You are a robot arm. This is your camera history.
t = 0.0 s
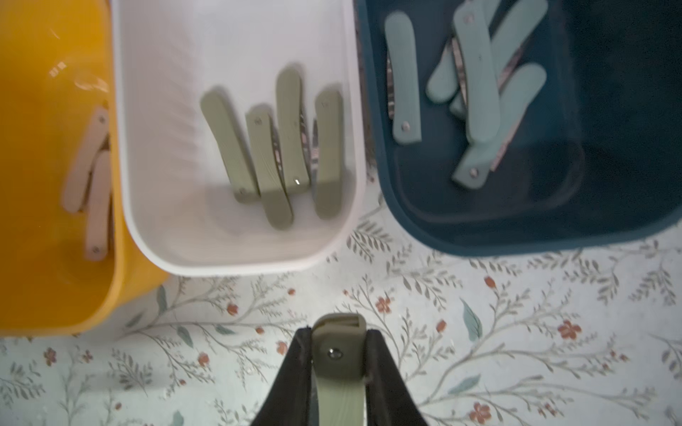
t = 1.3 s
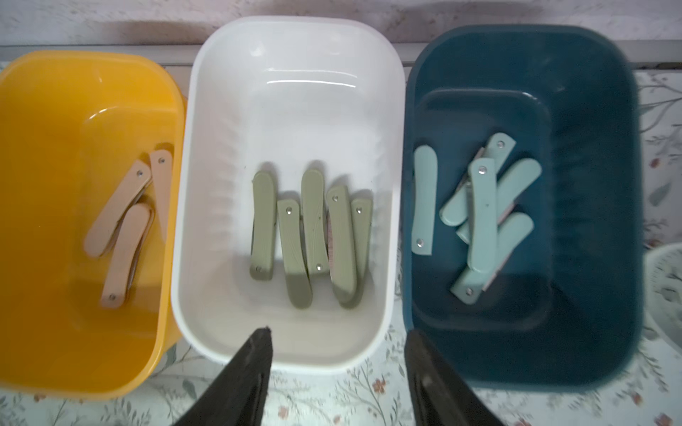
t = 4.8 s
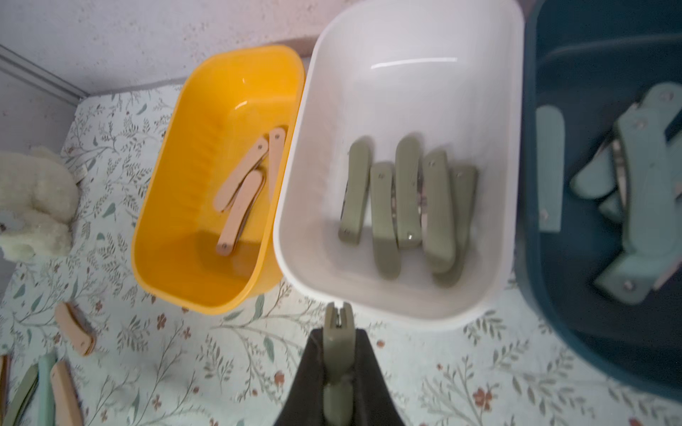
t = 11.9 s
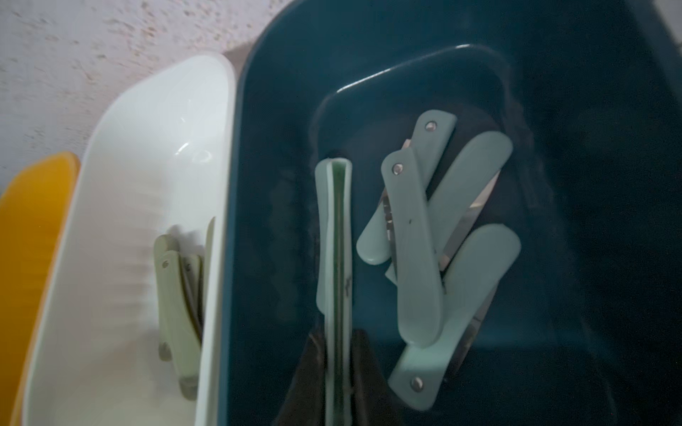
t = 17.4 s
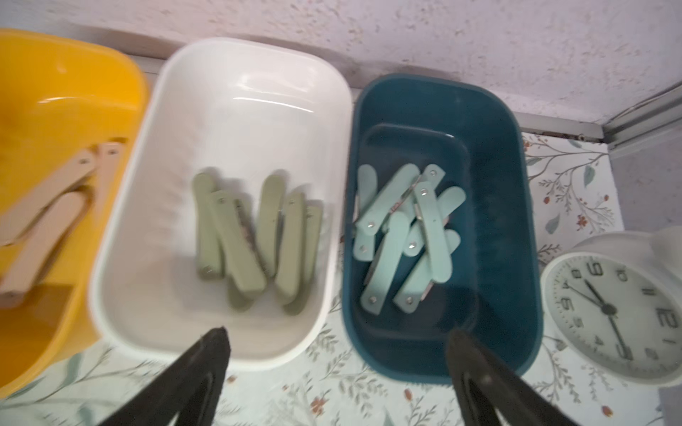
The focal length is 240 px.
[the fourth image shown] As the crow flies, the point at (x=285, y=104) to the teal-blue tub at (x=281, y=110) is 0.006 metres.
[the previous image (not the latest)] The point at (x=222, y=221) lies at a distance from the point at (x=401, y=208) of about 0.095 metres.
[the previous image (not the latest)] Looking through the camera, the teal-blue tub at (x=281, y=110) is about 0.163 metres away.
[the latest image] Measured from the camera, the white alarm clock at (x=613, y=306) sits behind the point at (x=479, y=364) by 0.127 metres.
